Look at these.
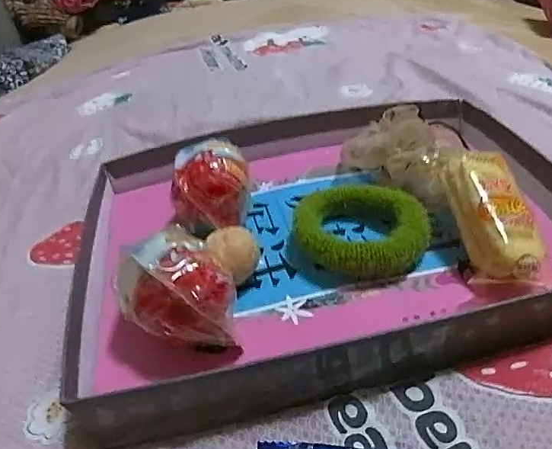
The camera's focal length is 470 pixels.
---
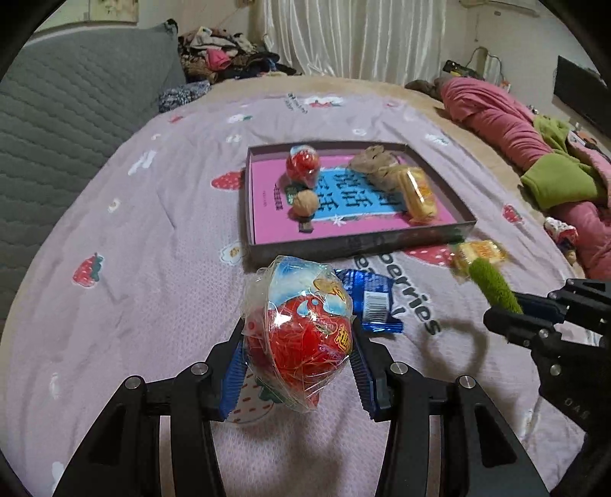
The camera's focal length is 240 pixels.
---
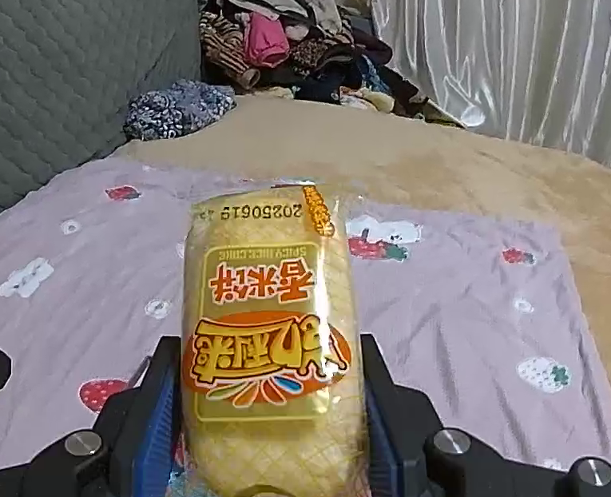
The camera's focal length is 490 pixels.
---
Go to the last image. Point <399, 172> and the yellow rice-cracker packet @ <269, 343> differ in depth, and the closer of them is the yellow rice-cracker packet @ <269, 343>.
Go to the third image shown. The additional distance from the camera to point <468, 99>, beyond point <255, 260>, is 216.2 centimetres.
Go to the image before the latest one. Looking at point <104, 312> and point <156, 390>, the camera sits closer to point <156, 390>.
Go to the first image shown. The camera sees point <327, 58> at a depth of 57.7 centimetres.
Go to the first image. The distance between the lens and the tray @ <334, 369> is 18.5 centimetres.
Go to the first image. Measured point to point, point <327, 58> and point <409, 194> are 35.7 centimetres apart.
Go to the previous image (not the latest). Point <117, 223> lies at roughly 27.6 centimetres from the camera.
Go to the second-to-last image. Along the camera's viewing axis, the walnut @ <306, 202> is 27.6 centimetres out.
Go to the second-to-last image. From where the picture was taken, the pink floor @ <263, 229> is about 27.7 centimetres away.
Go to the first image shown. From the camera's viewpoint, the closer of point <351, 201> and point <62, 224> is point <351, 201>.
